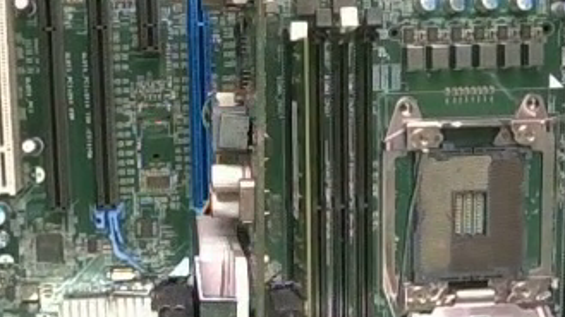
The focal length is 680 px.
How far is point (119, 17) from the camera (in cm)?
28.1
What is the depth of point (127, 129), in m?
0.286
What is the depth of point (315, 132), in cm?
28.6
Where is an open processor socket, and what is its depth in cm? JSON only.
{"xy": [473, 211], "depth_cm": 29.4}
